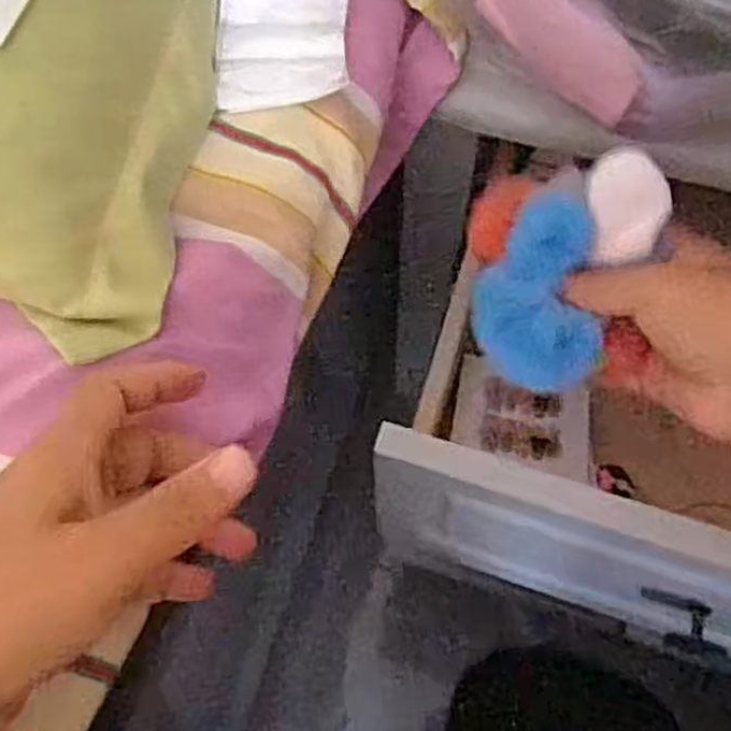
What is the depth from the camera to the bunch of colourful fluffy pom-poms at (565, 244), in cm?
39.3
